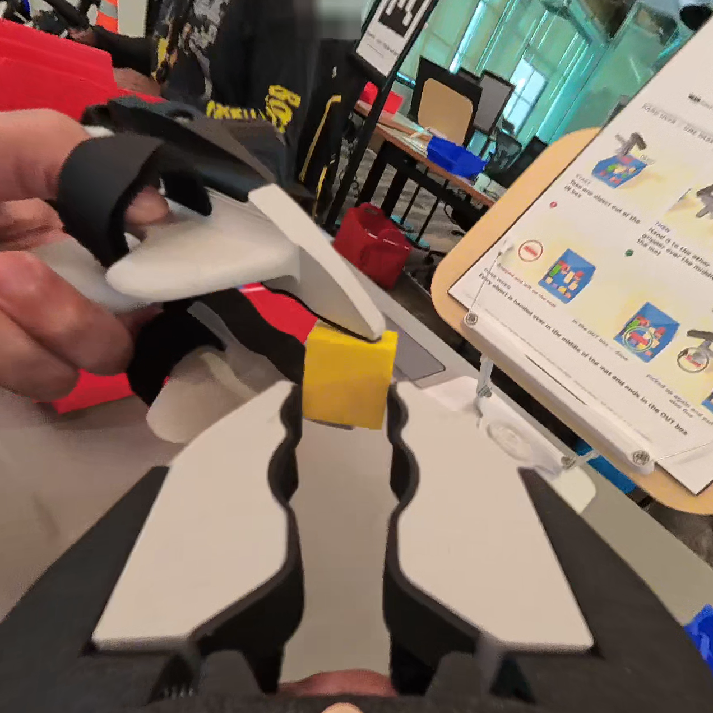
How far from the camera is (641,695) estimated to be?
0.169 ft

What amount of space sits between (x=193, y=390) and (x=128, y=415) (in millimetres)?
226

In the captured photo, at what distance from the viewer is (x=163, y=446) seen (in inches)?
13.36

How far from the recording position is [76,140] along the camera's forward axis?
0.14 metres

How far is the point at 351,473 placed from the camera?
40.3 cm

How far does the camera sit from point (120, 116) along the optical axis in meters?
0.16

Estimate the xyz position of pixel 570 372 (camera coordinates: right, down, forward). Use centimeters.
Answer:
(19.5, 2.0, 41.9)

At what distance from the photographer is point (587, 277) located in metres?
0.44

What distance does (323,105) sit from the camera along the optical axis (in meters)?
1.40

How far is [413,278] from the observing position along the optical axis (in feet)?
9.99

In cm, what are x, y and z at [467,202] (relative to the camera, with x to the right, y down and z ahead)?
(62.6, -84.4, 276.8)

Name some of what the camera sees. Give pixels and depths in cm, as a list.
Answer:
- printed instruction sheet (683, 262): 42.0 cm

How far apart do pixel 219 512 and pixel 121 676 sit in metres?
0.03

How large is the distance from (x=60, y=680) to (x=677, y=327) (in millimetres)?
479
